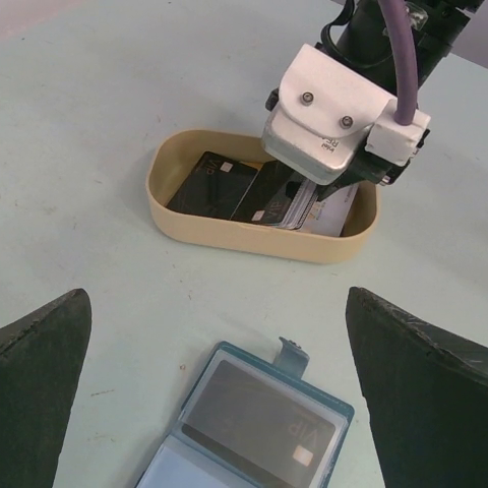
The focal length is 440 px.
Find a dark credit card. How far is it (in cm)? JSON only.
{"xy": [248, 422], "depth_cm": 27.9}
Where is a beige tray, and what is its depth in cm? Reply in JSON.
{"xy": [248, 238], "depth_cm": 34.5}
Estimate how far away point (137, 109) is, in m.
0.47
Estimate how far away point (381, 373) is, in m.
0.12
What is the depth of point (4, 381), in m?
0.09
